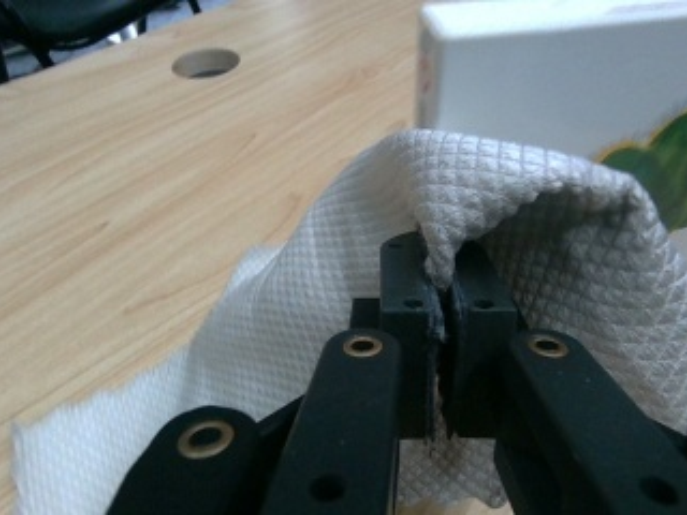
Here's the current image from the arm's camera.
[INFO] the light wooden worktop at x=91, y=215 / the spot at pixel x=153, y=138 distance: 69mm
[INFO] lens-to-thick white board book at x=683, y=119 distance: 99mm
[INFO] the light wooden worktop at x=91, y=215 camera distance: 247mm
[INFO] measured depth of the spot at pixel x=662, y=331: 80mm
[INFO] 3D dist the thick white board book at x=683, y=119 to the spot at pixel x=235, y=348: 128mm
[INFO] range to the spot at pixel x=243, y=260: 214mm
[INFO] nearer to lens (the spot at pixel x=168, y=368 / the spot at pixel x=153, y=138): The spot at pixel x=168, y=368
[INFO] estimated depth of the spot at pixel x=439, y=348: 84mm
